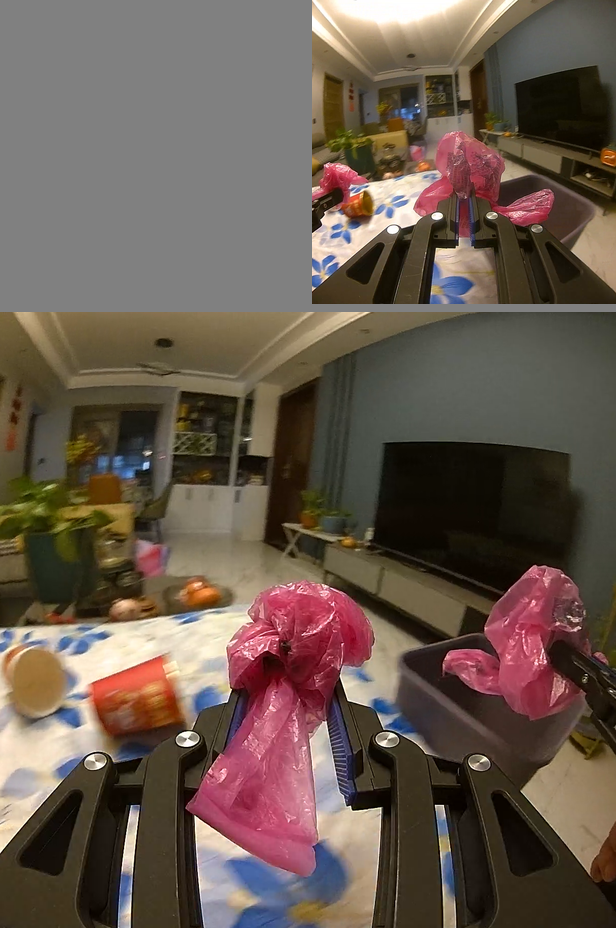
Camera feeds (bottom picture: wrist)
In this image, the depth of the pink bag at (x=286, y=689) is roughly 0.10m.
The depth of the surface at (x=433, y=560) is 1.84m.
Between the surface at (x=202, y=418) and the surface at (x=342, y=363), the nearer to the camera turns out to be the surface at (x=342, y=363).
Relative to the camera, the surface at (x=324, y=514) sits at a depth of 2.65m.
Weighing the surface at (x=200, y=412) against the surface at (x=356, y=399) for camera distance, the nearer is the surface at (x=356, y=399).
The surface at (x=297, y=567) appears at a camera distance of 3.13m.
